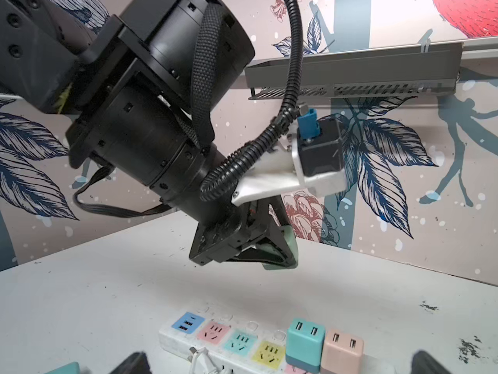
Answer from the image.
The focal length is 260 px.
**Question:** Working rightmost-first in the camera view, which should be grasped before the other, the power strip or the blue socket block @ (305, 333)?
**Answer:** the blue socket block

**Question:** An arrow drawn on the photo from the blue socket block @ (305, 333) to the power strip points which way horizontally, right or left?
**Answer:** left

